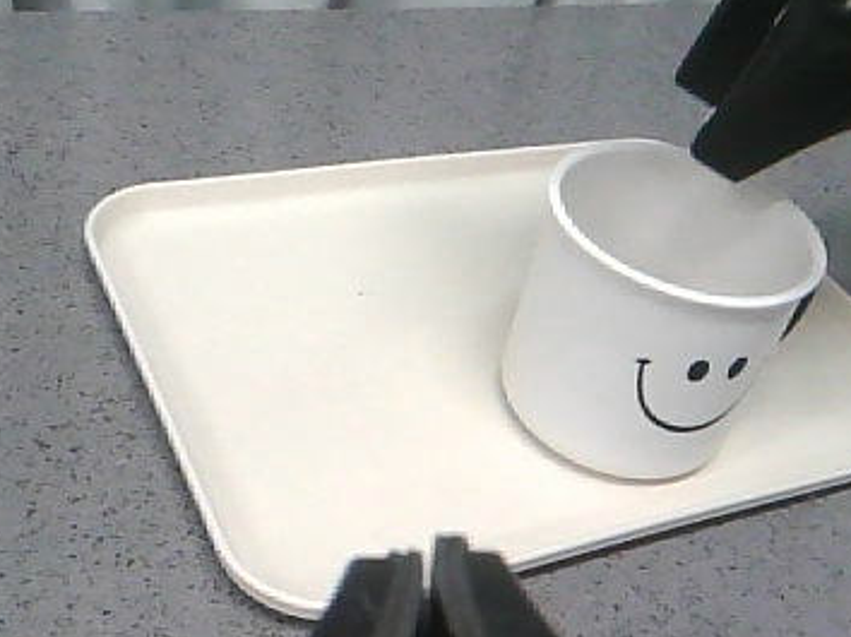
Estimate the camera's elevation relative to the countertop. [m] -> 0.284
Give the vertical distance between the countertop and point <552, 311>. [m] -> 0.059
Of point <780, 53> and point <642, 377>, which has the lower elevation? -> point <642, 377>
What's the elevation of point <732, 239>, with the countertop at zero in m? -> 0.069
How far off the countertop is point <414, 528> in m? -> 0.000
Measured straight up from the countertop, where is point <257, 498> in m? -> 0.000
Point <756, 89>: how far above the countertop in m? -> 0.136
